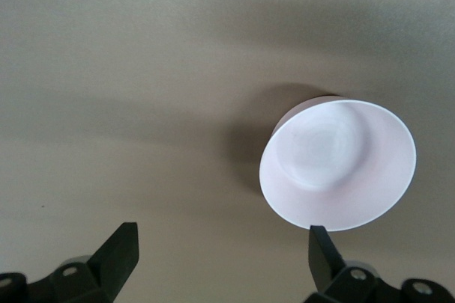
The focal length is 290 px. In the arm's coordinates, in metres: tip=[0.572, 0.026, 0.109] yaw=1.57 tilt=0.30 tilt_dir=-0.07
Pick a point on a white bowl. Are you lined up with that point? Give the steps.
White bowl: at (339, 158)
Spot straight below the gripper: (233, 150)
Offset right in the image ≈ 0.100 m
Offset up in the image ≈ -0.010 m
Image right, in the arm's axes = (cos(yaw), sin(yaw)) = (cos(1.57), sin(1.57)) = (0.001, 1.000)
Image up, in the arm's axes = (-sin(yaw), cos(yaw)) = (-1.000, 0.001)
Move = offset right × image right + offset up × image up = 0.100 × (0.001, 1.000) + (-0.010) × (-1.000, 0.001) = (0.010, 0.100) m
Goal = tip + move = (0.572, 0.026) + (0.010, 0.100) = (0.582, 0.126) m
Length of the move = √(0.010² + 0.100²) = 0.100 m
Lined up (within 0.02 m)? 0.100 ≥ 0.02, so no
